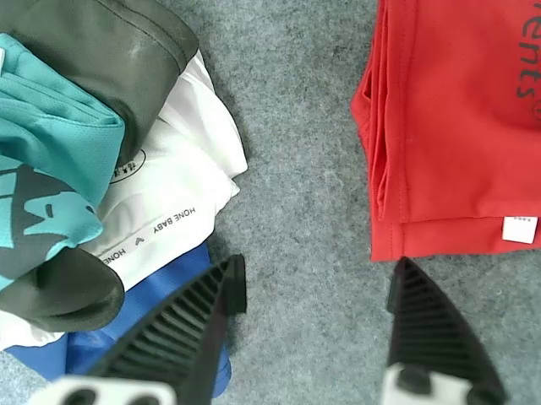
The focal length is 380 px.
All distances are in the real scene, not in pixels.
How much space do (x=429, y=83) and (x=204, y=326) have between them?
0.181m

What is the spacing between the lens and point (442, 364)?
81 mm

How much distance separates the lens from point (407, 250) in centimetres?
23.3

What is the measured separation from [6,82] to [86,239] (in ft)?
0.371

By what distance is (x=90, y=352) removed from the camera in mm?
256

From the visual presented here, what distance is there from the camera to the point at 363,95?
0.729 ft

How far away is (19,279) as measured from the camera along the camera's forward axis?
0.451ft

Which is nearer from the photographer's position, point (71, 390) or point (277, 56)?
point (71, 390)

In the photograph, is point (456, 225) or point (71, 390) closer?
point (71, 390)

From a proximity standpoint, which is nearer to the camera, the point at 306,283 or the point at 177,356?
the point at 177,356

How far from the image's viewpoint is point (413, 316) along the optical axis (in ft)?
0.323

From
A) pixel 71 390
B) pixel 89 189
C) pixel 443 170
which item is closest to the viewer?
pixel 71 390

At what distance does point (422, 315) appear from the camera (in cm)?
9.8

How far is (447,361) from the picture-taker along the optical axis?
82mm

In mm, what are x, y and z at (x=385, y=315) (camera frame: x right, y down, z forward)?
(76, 74, 252)

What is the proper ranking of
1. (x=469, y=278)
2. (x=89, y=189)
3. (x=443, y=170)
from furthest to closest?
(x=469, y=278) > (x=443, y=170) > (x=89, y=189)

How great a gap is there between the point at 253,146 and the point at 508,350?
213 mm

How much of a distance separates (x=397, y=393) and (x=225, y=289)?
0.058 meters

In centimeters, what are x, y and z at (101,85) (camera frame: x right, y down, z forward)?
(-9.0, -6.3, 20.4)

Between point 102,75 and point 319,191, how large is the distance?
14.1 cm

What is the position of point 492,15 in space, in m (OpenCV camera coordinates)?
(0.120, -0.102, 0.206)

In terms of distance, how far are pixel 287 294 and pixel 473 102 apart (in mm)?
160

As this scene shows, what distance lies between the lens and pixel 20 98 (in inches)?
7.62
